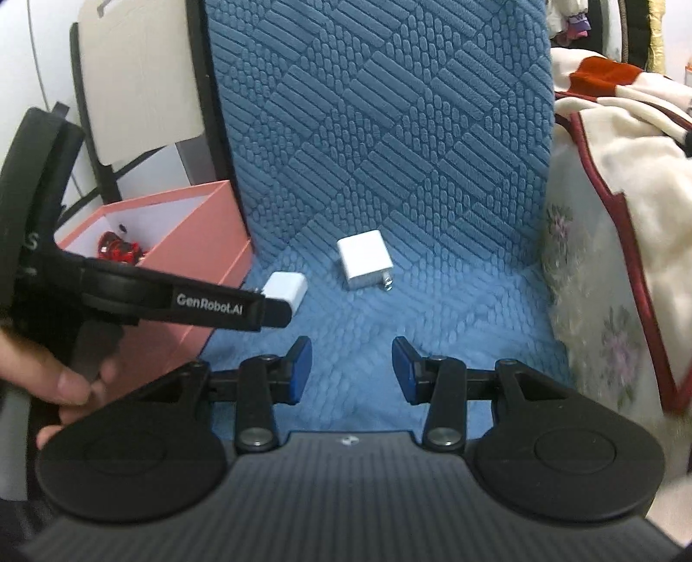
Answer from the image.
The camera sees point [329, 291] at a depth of 12.8 in.
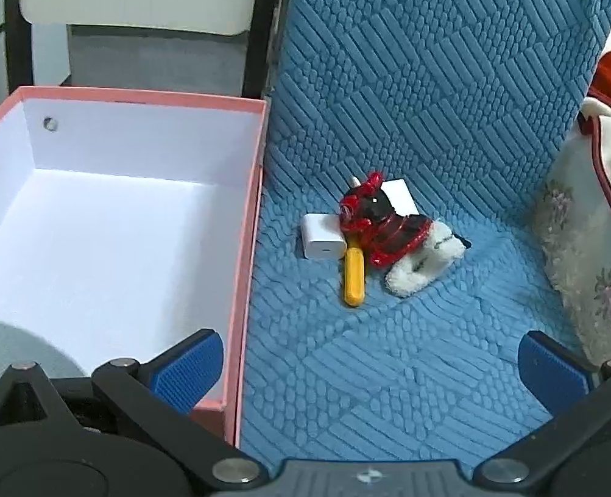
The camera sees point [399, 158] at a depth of 20.2 in.
